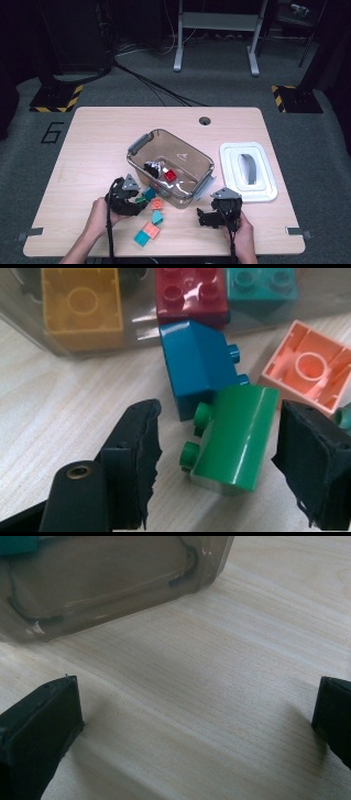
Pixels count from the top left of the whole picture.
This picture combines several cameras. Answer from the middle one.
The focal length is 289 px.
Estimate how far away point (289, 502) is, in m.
0.124
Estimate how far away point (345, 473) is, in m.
0.069
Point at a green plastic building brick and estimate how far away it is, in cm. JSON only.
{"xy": [232, 442], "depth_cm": 9.0}
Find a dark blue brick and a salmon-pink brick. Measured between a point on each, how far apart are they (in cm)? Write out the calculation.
Dark blue brick: at (199, 365), depth ≈ 11.0 cm
Salmon-pink brick: at (313, 365), depth ≈ 12.4 cm
Gap in the image plane ≈ 4.9 cm
Depth gap = 12.4 - 11.0 = 1.4 cm
Distance = √(gap in the image plane² + depth gap²) = √(4.9² + 1.4²) = 5.1 cm
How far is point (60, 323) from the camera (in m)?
0.112
